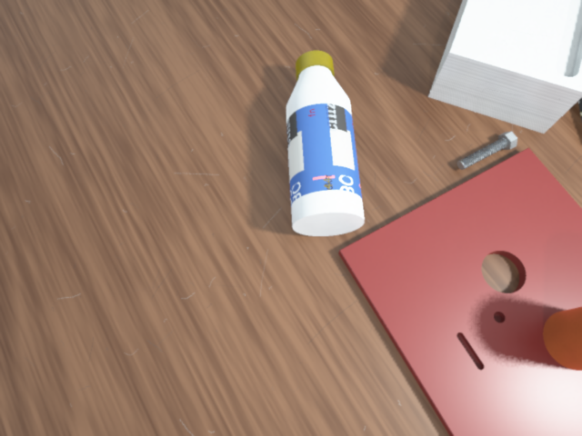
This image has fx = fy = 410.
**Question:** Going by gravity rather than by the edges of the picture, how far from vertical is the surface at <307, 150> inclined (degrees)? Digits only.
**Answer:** 62

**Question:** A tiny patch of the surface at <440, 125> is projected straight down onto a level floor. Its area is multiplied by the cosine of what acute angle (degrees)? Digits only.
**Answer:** 0

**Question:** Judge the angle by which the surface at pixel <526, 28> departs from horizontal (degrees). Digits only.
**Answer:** 0

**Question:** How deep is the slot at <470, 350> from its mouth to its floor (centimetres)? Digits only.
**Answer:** 0.5

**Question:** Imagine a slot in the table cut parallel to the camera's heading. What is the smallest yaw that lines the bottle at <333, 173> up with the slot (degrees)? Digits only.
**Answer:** 0

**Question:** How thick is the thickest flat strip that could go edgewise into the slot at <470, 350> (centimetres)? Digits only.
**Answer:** 0.5

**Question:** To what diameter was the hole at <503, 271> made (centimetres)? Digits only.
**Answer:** 3.0

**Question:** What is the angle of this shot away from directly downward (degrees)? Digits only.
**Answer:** 20

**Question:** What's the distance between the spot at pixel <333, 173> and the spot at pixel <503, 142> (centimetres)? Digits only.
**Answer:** 14.9

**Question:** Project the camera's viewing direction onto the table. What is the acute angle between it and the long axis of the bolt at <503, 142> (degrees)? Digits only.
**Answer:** 64

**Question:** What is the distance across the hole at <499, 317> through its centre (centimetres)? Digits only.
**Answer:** 0.8

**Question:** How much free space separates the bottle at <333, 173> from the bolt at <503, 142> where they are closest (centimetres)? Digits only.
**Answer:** 8.2

